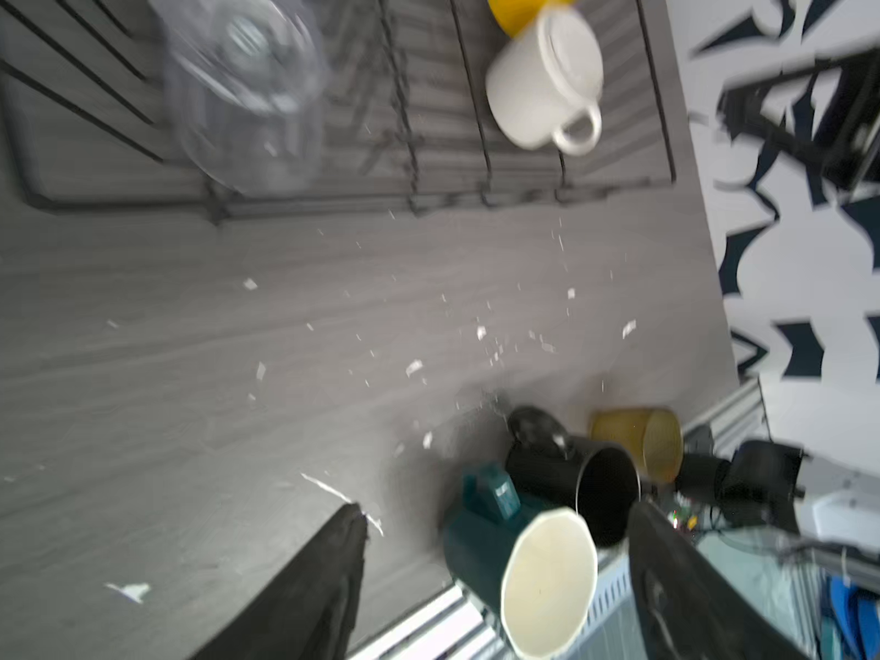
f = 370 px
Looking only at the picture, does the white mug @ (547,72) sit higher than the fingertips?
yes
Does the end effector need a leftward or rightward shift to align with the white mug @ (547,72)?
right
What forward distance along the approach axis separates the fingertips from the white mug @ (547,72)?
approx. 0.295 m
